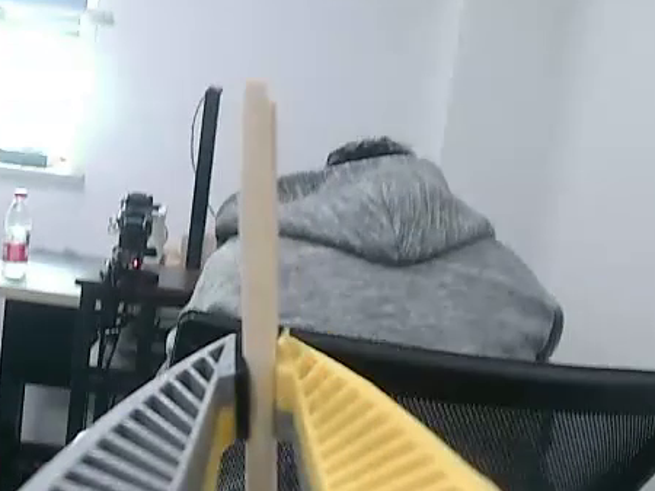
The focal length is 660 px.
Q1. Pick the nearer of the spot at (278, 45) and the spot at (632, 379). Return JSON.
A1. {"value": "spot at (632, 379)"}

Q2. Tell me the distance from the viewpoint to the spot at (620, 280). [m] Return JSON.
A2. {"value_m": 1.35}

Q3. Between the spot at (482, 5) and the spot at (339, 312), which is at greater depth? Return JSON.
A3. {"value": "spot at (482, 5)"}

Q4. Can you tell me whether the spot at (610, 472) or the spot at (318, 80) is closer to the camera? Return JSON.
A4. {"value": "spot at (610, 472)"}

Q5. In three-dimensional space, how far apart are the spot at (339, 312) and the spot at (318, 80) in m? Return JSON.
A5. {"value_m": 1.52}

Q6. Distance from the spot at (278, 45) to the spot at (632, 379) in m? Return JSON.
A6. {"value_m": 1.78}

